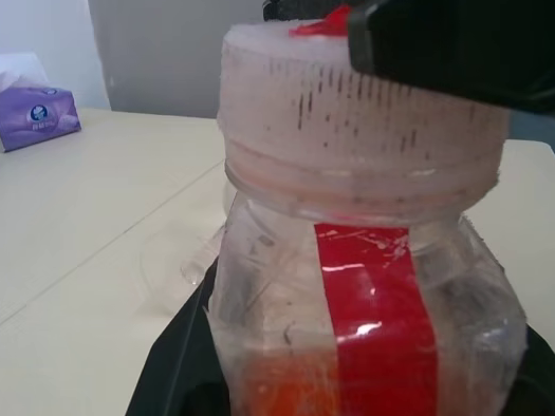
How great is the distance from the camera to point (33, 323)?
0.875 ft

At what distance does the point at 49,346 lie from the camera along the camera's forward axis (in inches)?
9.75

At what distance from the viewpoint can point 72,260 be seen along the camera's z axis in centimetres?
33.2

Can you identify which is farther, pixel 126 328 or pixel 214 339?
pixel 126 328

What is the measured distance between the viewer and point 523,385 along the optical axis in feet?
0.189

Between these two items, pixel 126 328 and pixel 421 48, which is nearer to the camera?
pixel 421 48

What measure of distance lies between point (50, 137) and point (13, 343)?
433 mm

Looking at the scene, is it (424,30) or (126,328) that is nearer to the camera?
(424,30)

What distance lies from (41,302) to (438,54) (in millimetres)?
303

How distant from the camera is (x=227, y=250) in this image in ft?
0.221

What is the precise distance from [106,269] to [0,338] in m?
0.080

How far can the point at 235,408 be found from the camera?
6.0 cm

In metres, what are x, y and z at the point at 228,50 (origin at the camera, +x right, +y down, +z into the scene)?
(-0.007, -0.023, 0.062)

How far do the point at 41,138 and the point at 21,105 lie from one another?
5.0cm

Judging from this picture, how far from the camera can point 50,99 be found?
23.55 inches

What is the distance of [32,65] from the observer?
61.2 centimetres

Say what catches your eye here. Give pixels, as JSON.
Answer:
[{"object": "cap", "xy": [351, 99]}]

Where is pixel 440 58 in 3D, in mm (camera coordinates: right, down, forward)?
(24, -22, 62)
